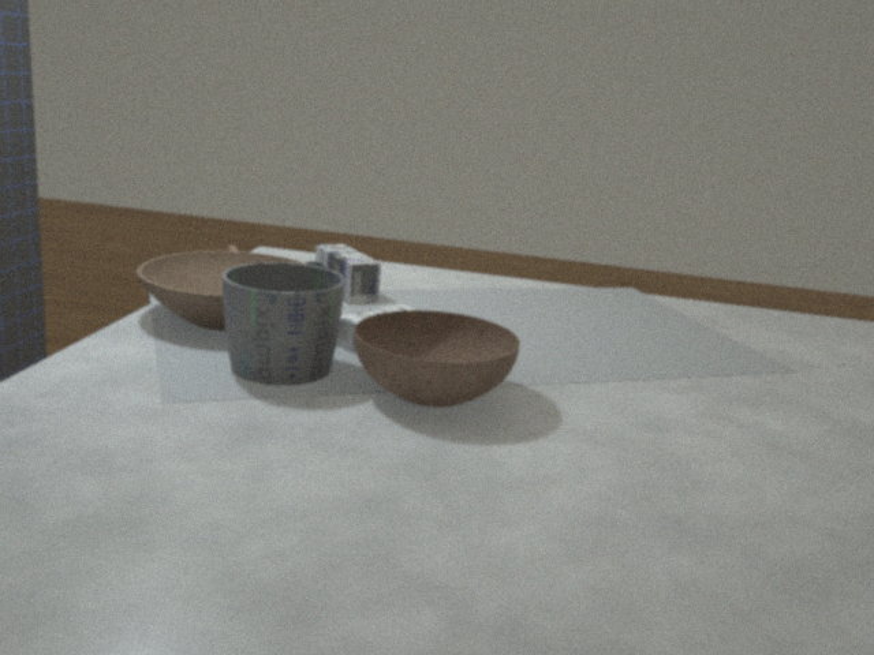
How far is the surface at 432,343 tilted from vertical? 35°
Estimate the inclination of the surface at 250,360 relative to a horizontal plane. 82°
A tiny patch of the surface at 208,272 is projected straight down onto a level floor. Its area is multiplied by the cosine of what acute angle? 49°
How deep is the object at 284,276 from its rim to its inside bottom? 2.9 in
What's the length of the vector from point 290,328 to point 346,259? 10.9 in
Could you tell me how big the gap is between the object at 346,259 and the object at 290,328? 6.4 in
